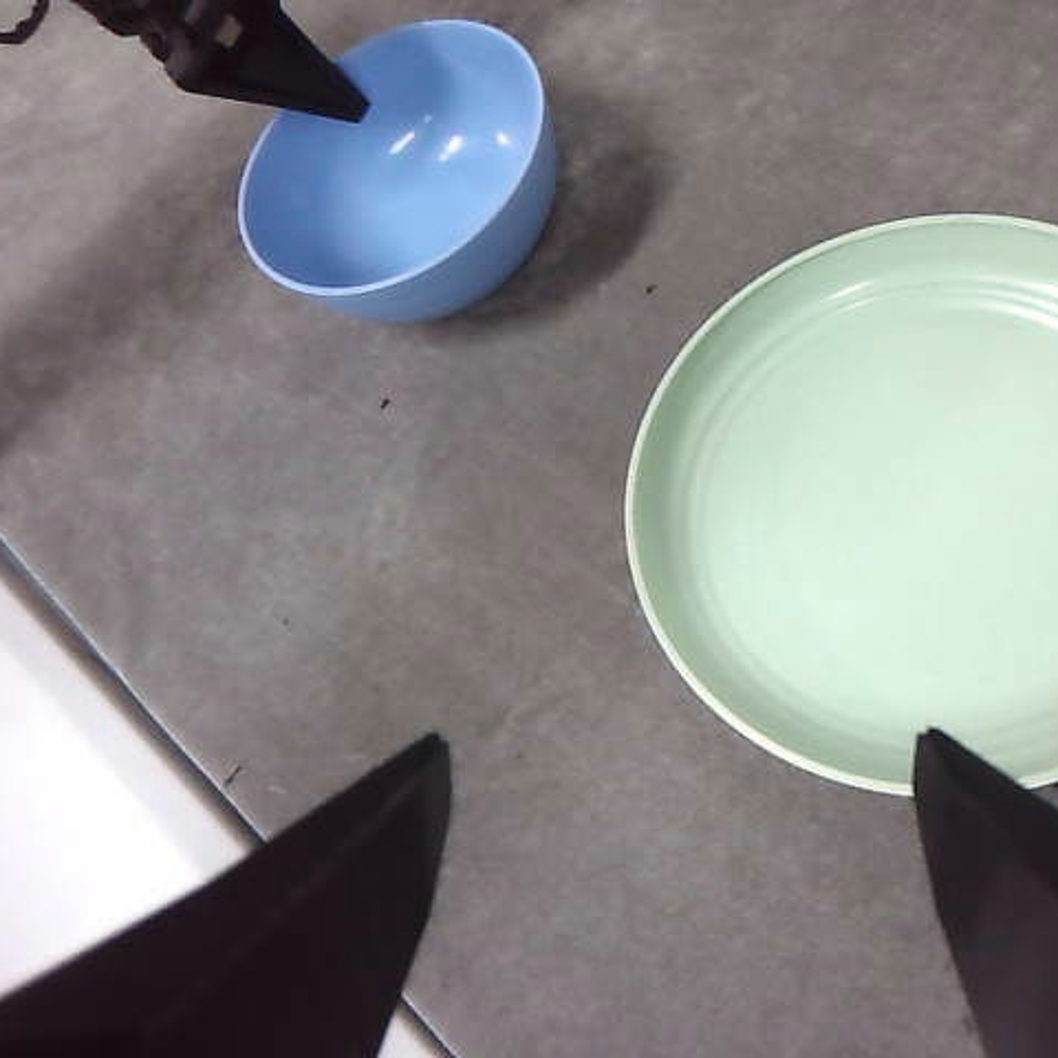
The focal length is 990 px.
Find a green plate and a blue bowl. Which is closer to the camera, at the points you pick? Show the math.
Green plate: pixel (957, 474), depth ≈ 33.5 cm
Blue bowl: pixel (400, 214), depth ≈ 44.3 cm
Comparison: 33.5 < 44.3
Answer: green plate
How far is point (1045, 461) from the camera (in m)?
0.328
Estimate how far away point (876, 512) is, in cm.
33.8
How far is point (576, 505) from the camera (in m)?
0.375
